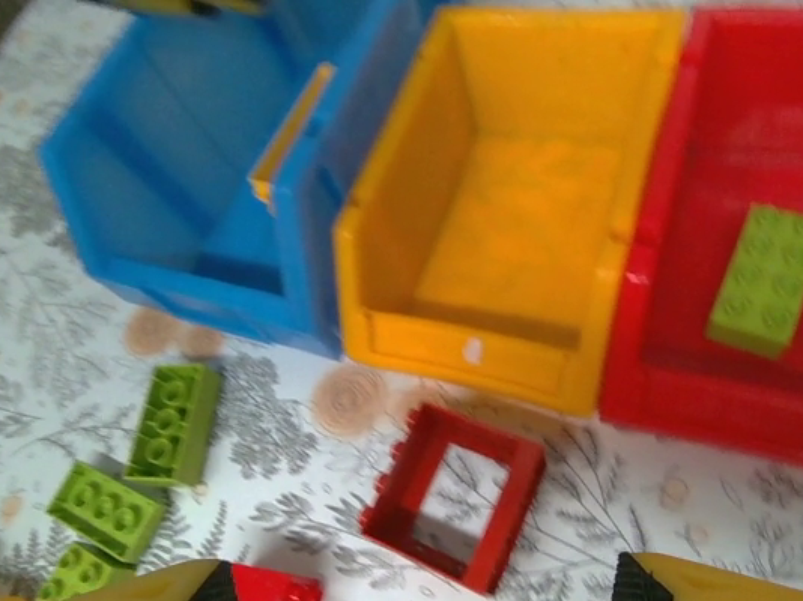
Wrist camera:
Hooking the green brick @ x=767, y=278 and towing it leftward across the picture would take it which way, toward the centre or away from the centre?

Toward the centre

Gust hitting the red bin @ x=743, y=409 on its outward-facing side: would it move left or right in the photo?

Left

If you push the red bin @ x=743, y=409 toward the centre of the photo, on which side of it are you, left or right?

Right

Gripper's trailing side when heading for the green brick @ x=767, y=278, camera view: left or right?

Left

